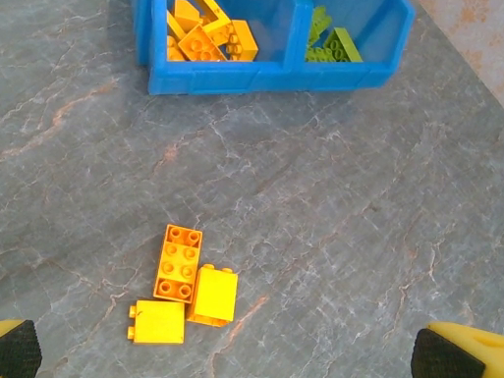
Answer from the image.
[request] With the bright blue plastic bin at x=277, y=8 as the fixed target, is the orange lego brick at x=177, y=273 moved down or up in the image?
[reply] up
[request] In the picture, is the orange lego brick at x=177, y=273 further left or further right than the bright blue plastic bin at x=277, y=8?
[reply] left
